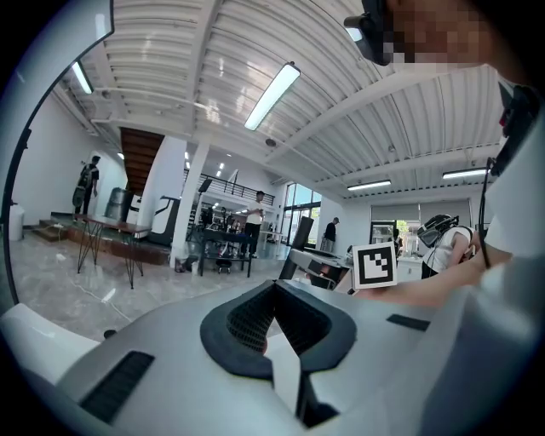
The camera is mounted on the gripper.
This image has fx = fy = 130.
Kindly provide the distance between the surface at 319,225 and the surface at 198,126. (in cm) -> about 536.7 cm
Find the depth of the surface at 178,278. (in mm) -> about 1706 mm
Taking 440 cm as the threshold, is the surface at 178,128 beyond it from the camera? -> nope
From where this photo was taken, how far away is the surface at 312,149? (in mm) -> about 2578 mm
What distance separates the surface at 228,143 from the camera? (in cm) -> about 262.9 cm
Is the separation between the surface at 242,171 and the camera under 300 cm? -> nope
